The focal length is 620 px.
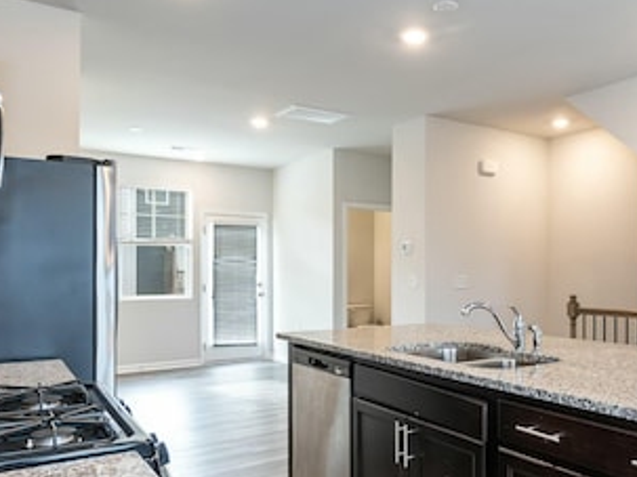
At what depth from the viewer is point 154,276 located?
8271 millimetres

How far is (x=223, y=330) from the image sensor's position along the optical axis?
28.3 feet

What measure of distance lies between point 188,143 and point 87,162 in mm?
4794

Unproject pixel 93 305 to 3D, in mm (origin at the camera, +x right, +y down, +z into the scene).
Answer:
(-850, 270, 2588)

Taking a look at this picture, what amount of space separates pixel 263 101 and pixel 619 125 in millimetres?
2919

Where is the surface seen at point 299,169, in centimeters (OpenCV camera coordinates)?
(-18, -87, 812)

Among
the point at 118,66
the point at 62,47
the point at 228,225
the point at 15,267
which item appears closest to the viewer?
the point at 15,267

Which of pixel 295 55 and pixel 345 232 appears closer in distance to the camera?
pixel 295 55

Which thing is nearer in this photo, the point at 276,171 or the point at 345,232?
the point at 345,232

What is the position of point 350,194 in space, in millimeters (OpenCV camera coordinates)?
(417, -514, 7393)

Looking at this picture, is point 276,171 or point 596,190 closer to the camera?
point 596,190

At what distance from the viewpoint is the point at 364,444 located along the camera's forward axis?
2.60 meters

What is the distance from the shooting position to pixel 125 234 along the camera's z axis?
26.5ft

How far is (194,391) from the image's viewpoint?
6.48m

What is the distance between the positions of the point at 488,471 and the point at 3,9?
3432mm

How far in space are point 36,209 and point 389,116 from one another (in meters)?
3.74

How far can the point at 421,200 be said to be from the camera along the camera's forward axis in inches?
220

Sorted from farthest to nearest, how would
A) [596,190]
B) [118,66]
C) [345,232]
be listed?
[345,232] → [596,190] → [118,66]

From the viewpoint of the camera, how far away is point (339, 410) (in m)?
2.79

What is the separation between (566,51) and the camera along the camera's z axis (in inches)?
152

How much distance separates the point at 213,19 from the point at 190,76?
118 cm

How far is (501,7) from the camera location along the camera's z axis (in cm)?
333

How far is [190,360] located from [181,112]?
3.55 meters
